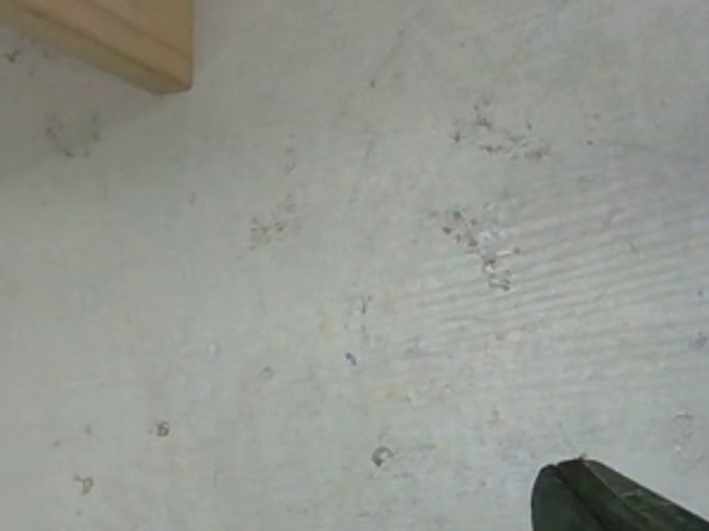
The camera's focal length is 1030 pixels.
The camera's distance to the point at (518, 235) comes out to 30.4 cm.
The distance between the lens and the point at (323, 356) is 32.3 cm.
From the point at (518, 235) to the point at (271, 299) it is 8.1 cm.
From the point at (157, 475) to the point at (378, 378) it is 8.6 cm.
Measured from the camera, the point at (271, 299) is 33.1 cm away.
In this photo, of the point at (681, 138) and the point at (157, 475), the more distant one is the point at (157, 475).
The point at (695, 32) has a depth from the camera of 29.3 cm.
